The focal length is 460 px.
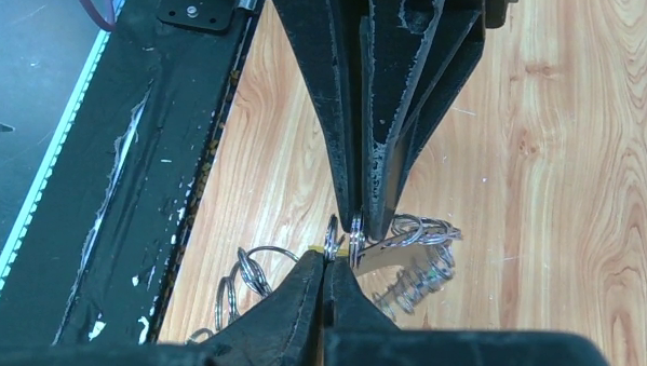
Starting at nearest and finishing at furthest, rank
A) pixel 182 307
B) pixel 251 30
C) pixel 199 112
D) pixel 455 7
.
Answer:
pixel 455 7
pixel 182 307
pixel 199 112
pixel 251 30

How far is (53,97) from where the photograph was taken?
42.8cm

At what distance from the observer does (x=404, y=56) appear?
0.116m

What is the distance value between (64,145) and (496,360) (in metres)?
0.447

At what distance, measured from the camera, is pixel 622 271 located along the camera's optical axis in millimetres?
376

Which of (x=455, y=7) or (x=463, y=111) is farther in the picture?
(x=463, y=111)

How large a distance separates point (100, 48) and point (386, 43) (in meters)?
0.413

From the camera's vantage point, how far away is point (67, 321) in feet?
1.155

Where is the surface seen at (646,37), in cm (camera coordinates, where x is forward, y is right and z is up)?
(47.5, 33.8, 15.3)

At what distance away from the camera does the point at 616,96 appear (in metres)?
0.445

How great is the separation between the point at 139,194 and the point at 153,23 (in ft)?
0.581

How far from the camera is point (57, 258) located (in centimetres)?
37.0

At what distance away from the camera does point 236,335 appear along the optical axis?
84mm

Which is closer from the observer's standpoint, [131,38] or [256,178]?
[256,178]

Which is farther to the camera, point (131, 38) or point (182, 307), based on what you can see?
point (131, 38)

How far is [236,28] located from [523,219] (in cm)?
32.3

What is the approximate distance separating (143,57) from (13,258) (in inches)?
8.11

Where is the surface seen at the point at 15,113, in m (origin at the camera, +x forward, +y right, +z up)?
(0.420, -0.270, 0.060)

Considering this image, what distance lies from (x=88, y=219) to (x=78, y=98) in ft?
0.387

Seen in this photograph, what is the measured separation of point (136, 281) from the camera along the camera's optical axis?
1.203 ft

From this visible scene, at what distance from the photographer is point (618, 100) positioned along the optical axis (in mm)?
444

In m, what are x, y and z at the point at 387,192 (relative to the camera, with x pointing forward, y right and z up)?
(0.144, 0.020, -0.003)

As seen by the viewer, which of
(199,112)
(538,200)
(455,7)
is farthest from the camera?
(199,112)
